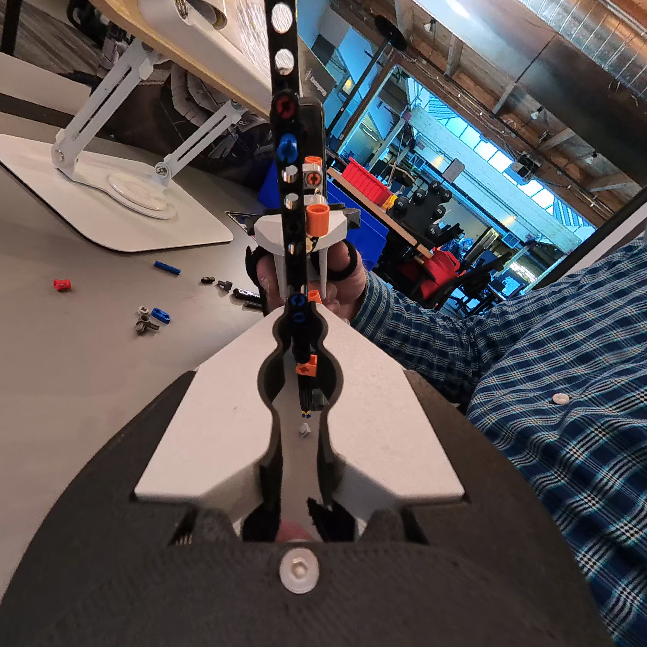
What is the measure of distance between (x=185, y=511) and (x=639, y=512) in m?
0.25

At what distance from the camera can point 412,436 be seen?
75 mm

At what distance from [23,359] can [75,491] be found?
0.16 metres

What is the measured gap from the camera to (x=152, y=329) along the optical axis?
0.24 metres

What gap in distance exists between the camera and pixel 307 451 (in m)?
0.25

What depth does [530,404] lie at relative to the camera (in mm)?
282

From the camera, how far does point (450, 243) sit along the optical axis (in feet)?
12.43

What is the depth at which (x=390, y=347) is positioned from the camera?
1.272ft

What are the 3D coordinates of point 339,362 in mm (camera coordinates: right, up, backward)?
(4, -12, -97)

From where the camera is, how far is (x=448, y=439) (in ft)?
0.25

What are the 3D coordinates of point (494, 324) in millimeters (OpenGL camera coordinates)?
(209, -4, -423)

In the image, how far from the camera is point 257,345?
4.08 inches

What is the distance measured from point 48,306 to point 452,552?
0.823 ft

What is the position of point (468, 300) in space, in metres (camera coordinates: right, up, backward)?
(2.130, 0.304, -5.078)

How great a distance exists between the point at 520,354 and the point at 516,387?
0.159 feet

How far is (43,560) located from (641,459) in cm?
27.5

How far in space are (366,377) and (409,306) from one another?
13.25 inches

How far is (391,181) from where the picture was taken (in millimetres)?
3709
